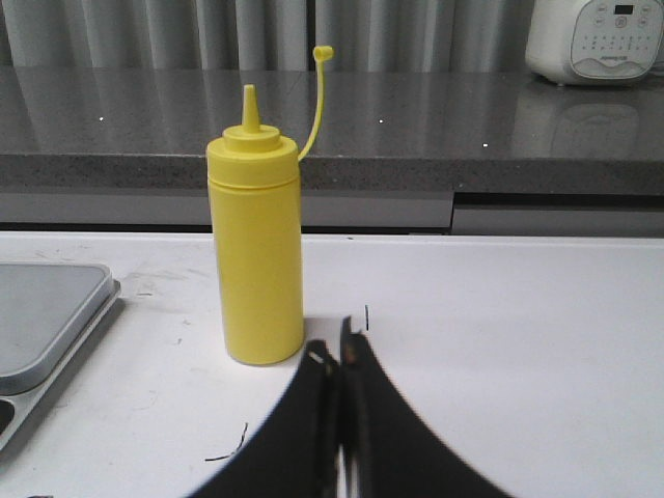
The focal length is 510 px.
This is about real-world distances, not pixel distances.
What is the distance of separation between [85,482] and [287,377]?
0.143 metres

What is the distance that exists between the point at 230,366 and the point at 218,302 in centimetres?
9.3

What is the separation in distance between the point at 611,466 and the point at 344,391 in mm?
293

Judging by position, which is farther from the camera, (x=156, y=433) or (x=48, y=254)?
(x=48, y=254)

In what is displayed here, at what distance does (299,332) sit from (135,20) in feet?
3.262

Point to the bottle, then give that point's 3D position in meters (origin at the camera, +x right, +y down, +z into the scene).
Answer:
(256,252), at (-0.049, 0.011, 0.349)

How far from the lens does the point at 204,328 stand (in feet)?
1.430

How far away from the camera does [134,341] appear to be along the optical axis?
1.374 ft

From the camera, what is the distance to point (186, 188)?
0.571 metres

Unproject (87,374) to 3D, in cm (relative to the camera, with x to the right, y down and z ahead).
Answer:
(-17.9, 10.2, 38.3)

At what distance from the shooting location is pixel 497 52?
3.661 feet

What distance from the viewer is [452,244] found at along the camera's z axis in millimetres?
577

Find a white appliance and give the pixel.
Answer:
(601, 39)

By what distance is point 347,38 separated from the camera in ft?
3.667

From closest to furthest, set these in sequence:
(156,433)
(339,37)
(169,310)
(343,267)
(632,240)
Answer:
(156,433)
(169,310)
(343,267)
(632,240)
(339,37)

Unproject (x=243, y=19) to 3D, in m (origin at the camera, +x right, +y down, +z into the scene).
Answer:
(-0.180, -0.459, 1.083)

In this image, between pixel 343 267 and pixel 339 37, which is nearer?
pixel 343 267

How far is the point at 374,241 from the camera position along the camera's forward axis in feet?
1.918

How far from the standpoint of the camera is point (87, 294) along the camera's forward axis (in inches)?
16.31
